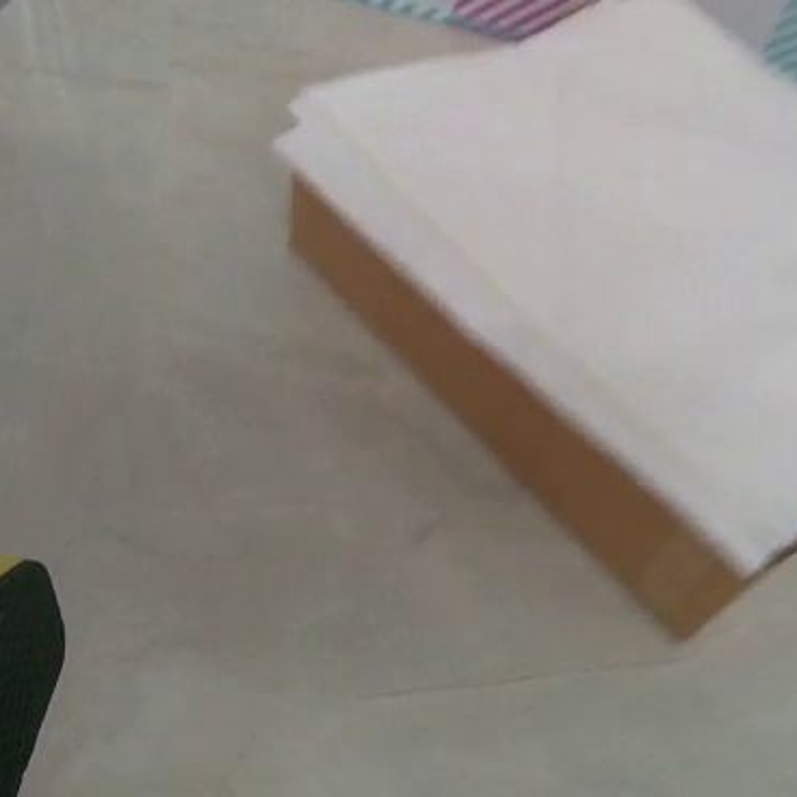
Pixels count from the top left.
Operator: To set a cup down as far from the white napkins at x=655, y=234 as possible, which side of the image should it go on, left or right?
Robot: Left
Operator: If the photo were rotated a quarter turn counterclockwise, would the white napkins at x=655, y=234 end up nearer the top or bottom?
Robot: Top
